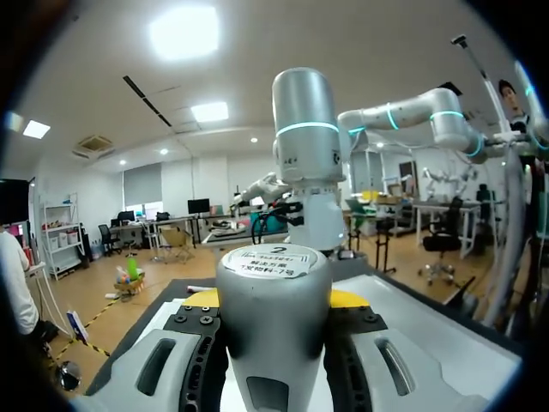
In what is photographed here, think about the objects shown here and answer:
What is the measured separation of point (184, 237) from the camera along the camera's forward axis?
2997 millimetres

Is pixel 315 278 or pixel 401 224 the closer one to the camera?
pixel 315 278

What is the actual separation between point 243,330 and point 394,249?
334.8cm

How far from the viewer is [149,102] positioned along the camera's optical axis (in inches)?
70.89

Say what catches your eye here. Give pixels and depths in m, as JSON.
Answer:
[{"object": "probe", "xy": [272, 326], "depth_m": 0.060}]

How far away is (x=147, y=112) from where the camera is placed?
2019mm

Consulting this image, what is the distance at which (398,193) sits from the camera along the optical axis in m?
3.387

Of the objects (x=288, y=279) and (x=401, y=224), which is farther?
(x=401, y=224)

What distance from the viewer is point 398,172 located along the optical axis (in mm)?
4685

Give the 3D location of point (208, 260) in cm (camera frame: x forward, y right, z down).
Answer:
(313.2, -130.7, 89.5)

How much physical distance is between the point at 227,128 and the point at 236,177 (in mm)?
1587

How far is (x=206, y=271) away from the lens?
8.467 feet

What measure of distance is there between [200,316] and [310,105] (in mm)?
259

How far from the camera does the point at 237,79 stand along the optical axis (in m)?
1.912

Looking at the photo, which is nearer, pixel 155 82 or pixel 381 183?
pixel 155 82

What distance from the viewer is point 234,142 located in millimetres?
4162

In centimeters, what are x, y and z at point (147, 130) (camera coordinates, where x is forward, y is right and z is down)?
(260.7, -259.3, -160.6)

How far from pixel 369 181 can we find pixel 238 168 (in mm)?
3649
